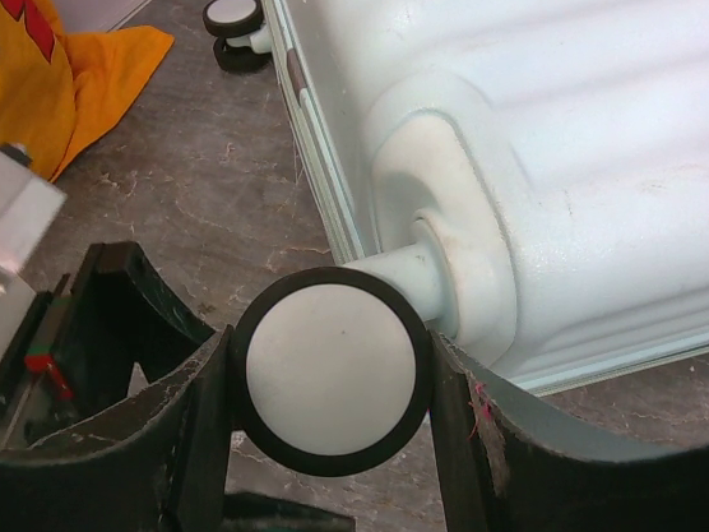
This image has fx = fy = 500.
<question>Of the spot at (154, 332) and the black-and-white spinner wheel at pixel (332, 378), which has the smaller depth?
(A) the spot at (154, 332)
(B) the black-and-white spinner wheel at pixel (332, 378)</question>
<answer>B</answer>
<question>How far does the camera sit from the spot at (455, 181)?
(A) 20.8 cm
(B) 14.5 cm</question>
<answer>B</answer>
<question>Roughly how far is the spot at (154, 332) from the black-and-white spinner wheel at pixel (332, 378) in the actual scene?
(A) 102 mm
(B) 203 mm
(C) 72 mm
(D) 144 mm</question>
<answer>A</answer>
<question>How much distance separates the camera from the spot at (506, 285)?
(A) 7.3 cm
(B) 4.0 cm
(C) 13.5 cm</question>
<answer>C</answer>
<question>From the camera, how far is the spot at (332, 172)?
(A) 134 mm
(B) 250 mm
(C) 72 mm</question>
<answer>B</answer>
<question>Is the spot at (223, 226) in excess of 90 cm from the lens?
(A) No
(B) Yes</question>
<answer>A</answer>
